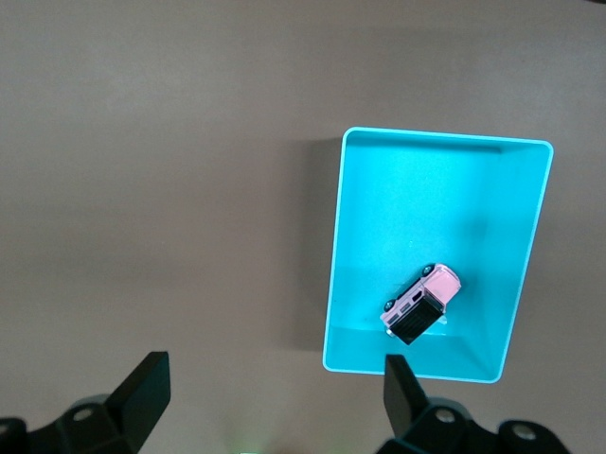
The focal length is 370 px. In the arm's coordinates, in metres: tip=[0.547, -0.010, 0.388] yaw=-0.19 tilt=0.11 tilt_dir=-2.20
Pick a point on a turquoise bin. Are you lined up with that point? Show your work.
Turquoise bin: pixel (426, 198)
Going straight down, the gripper lands at: (308, 212)
Offset right in the picture ≈ 0.170 m
Offset up in the picture ≈ 0.021 m
Picture right, in the arm's axes = (cos(yaw), sin(yaw)) = (cos(-0.19), sin(-0.19)) = (0.982, -0.189)
Picture up, in the arm's axes = (-sin(yaw), cos(yaw)) = (0.189, 0.982)
Move = offset right × picture right + offset up × picture up = 0.170 × (0.982, -0.189) + 0.021 × (0.189, 0.982) = (0.171, -0.012) m
Target = tip + move = (0.547, -0.010) + (0.171, -0.012) = (0.718, -0.022) m
Length of the move = √(0.171² + (-0.012)²) = 0.171 m
Lined up (within 0.02 m)? 0.171 ≥ 0.02, so no
